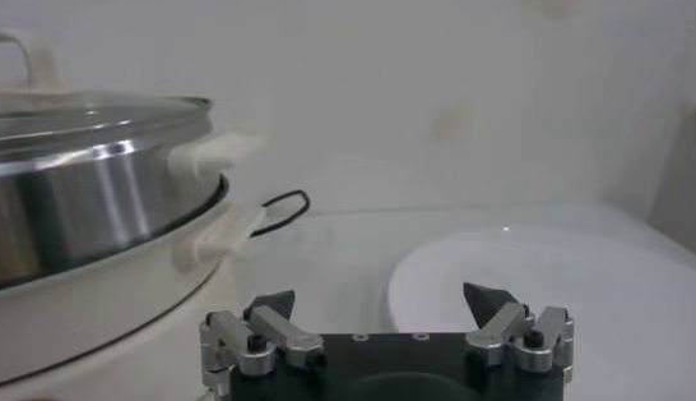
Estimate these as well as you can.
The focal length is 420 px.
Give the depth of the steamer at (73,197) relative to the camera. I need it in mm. 231
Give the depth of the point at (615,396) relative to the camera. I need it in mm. 308
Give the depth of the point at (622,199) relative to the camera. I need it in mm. 694
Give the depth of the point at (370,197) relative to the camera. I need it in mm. 692
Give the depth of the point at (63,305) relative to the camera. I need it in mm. 239
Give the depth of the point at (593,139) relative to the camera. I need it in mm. 660
